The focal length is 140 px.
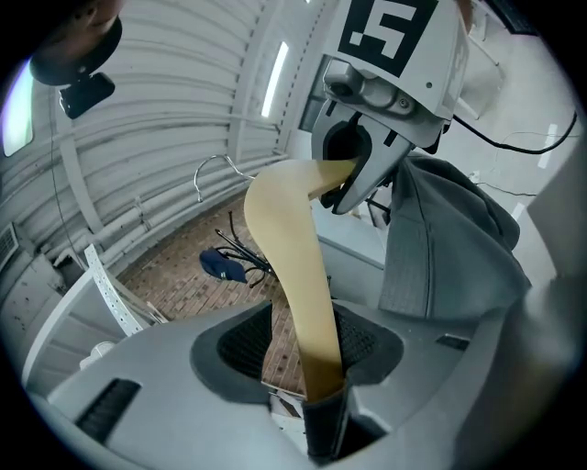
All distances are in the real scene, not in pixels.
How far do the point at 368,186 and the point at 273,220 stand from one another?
0.097 meters

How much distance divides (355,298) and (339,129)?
3.945 ft

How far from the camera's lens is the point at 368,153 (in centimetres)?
11.4

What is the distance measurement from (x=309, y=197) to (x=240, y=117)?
7.110 ft

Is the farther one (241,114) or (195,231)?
(241,114)

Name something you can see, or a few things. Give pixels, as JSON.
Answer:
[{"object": "garment", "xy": [448, 240]}, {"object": "hanger", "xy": [298, 274]}]

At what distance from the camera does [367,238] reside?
0.988 m

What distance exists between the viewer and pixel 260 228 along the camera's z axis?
9.7 cm

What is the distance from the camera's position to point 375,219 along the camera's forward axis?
2.770 meters

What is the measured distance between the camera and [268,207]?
3.95 inches

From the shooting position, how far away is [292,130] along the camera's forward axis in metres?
3.148

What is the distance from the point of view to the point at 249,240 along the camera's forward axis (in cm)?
142.0

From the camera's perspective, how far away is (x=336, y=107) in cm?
11.3

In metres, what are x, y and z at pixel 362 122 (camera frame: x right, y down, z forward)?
(0.066, -0.108, 0.106)

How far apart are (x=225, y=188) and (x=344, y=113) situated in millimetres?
1933

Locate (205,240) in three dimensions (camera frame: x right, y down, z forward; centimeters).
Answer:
(-88.4, 6.8, 123.6)

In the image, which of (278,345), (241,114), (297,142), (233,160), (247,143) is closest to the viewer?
(278,345)

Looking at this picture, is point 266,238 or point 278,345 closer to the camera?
point 266,238
